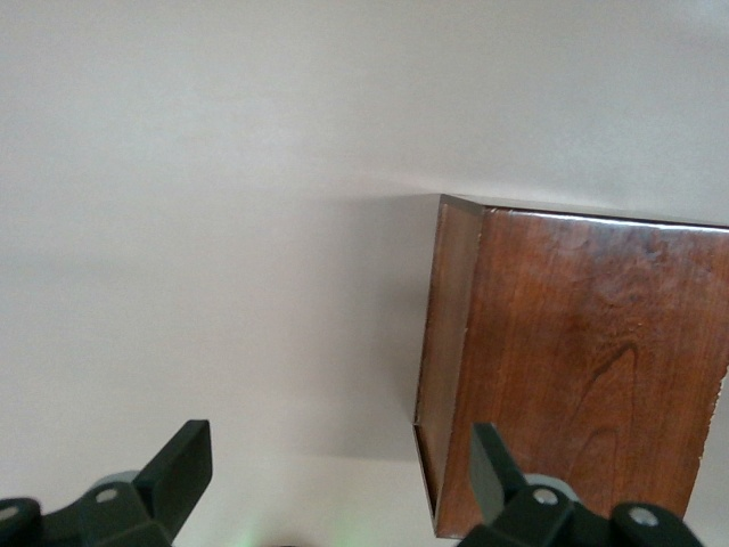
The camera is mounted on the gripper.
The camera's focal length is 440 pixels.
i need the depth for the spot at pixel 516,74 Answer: 54.8cm
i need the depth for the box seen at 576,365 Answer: 41.3cm
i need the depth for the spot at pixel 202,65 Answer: 54.0cm
